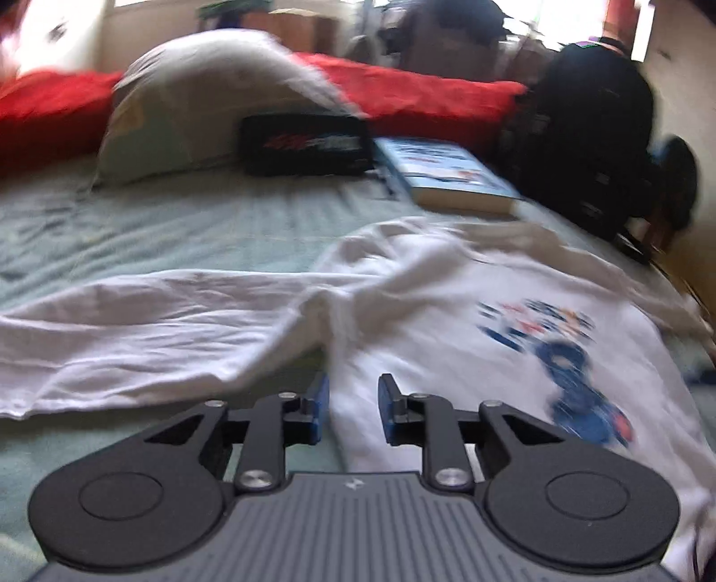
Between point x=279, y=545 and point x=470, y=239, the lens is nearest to point x=279, y=545.
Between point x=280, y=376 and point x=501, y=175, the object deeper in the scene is point x=501, y=175.
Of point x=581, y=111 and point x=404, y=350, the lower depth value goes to point x=404, y=350.
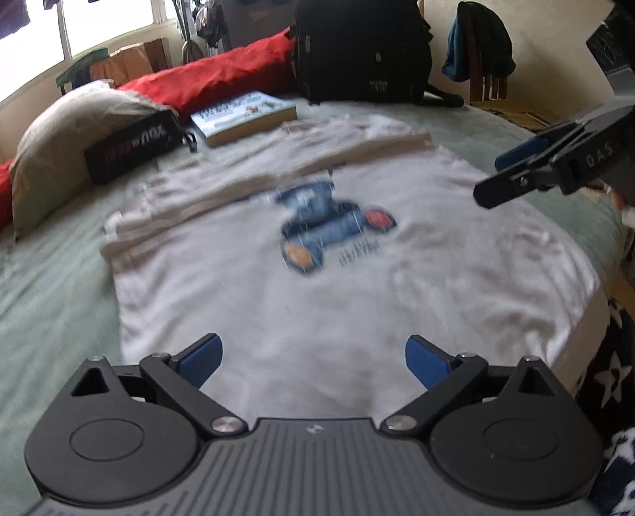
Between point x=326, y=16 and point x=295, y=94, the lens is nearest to point x=326, y=16.
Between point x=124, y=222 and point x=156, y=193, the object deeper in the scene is point x=156, y=193.
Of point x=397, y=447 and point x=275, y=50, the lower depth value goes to point x=397, y=447.
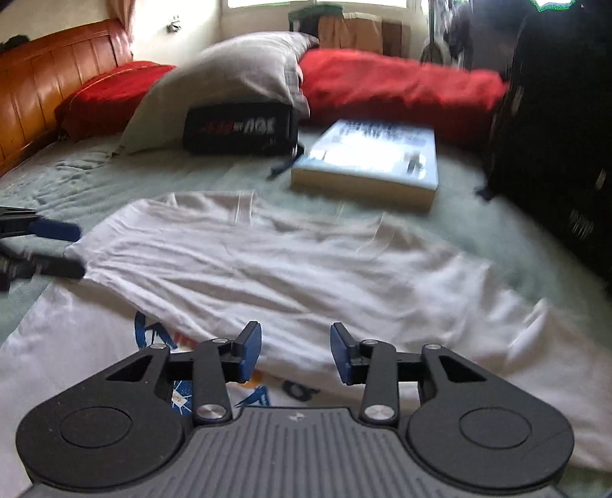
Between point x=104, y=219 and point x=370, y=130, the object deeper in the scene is point x=370, y=130.
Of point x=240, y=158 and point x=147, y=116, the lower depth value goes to point x=240, y=158.
